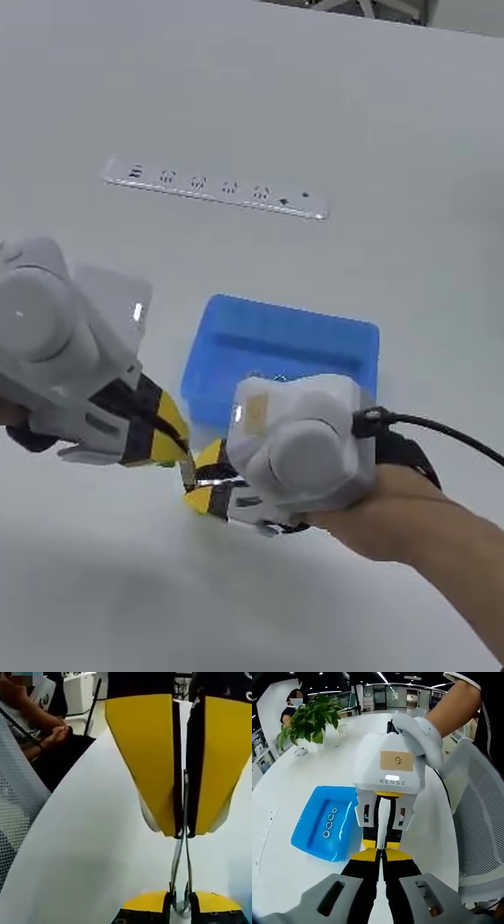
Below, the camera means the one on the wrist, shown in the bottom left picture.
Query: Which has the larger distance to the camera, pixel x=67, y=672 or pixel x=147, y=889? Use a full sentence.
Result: Of the two, pixel x=67, y=672 and pixel x=147, y=889, the farther is pixel x=67, y=672.
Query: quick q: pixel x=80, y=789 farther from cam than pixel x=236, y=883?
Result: yep
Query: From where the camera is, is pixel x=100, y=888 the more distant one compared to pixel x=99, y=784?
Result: nope
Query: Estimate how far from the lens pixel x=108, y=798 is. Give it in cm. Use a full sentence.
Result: The depth of pixel x=108, y=798 is 23.2 centimetres.
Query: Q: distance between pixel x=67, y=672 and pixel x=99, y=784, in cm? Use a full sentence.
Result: Measured in 3D, the distance from pixel x=67, y=672 to pixel x=99, y=784 is 392.0 centimetres.
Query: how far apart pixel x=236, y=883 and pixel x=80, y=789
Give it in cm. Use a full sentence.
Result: From pixel x=236, y=883 to pixel x=80, y=789 it is 21.6 centimetres.
